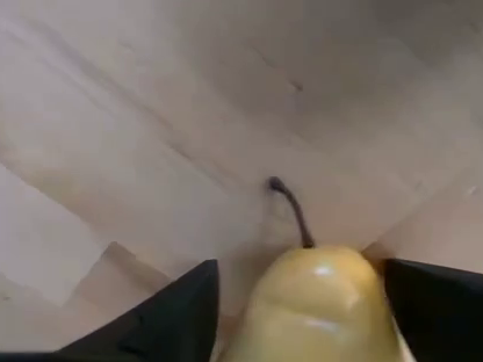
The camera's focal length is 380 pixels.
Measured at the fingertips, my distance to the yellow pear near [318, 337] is 0.024 m.
